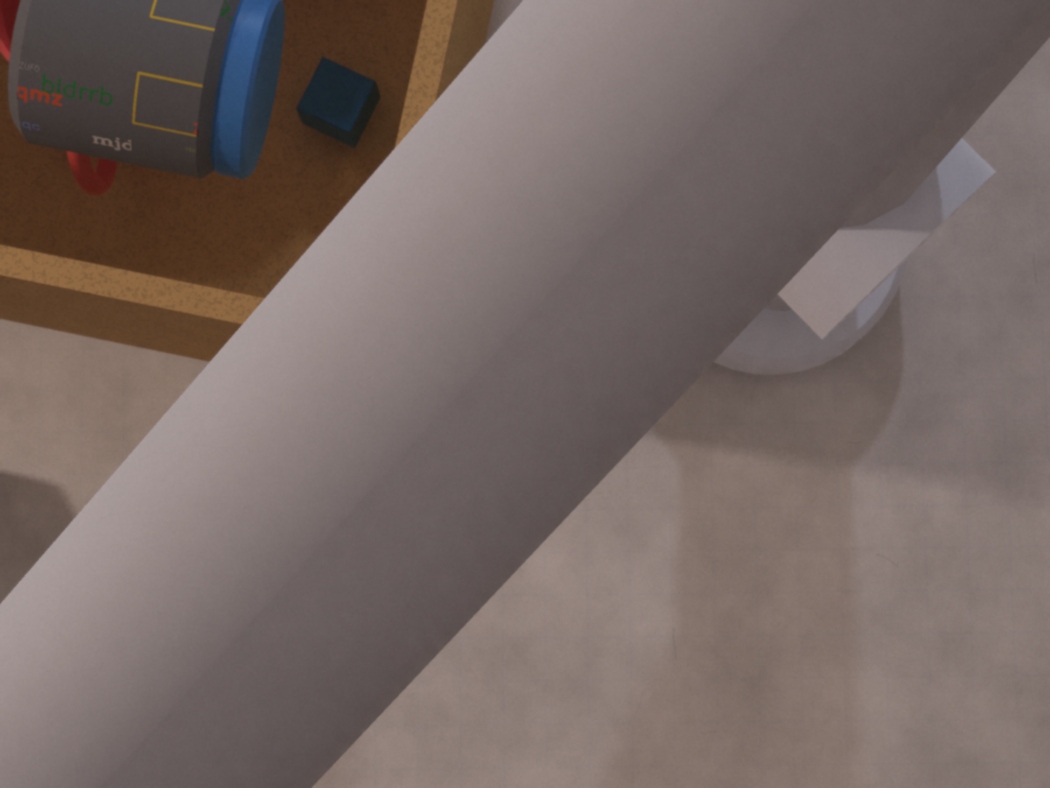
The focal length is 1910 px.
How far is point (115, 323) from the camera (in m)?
0.897
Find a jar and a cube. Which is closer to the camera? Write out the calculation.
Jar: pixel (149, 80), depth ≈ 79.3 cm
Cube: pixel (339, 102), depth ≈ 96.0 cm
Depths: 79.3 < 96.0
Closer: jar
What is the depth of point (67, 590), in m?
0.387
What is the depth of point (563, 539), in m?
0.964
